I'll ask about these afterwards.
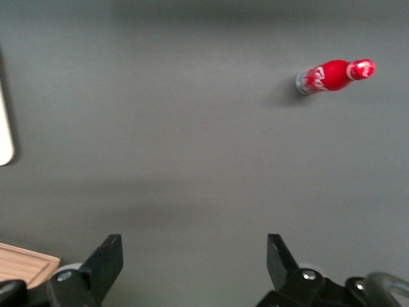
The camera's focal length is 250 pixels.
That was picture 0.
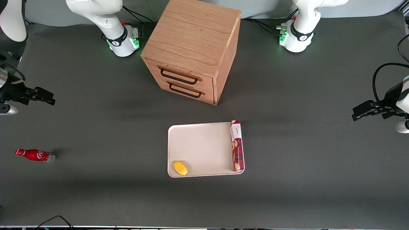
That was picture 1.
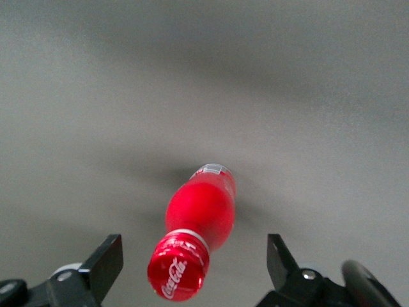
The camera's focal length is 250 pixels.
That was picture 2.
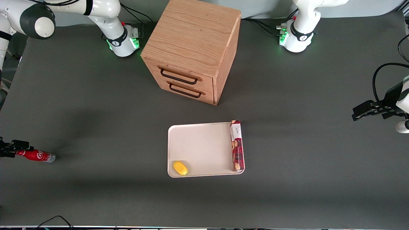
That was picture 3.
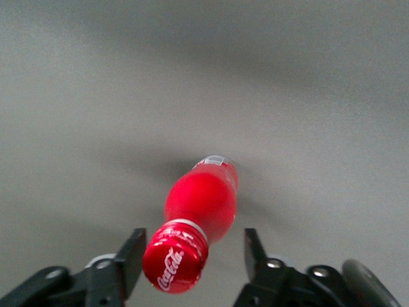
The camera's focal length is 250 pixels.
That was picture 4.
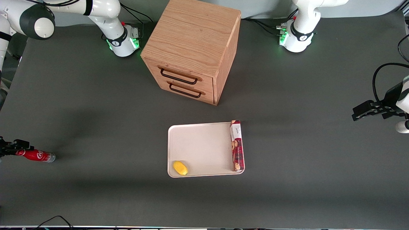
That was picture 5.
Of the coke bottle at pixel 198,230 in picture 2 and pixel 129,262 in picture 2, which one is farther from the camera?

Pixel 129,262 in picture 2.

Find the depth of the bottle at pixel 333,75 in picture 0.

39.4 cm.

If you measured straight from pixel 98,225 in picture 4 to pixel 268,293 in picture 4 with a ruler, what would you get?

27.3 cm.

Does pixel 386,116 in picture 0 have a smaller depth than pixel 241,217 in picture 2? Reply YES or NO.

NO.

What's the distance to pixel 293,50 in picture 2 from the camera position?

26.2 cm.

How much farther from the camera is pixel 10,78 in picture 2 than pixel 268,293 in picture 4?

22.0 cm.

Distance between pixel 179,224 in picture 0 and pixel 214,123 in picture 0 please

24.1 cm.

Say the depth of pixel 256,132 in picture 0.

53.1 cm.

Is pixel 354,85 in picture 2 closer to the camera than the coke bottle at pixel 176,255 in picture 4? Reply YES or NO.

NO.

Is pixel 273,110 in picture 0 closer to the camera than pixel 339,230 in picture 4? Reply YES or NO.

NO.

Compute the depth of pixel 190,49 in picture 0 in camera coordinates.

49.4 cm.

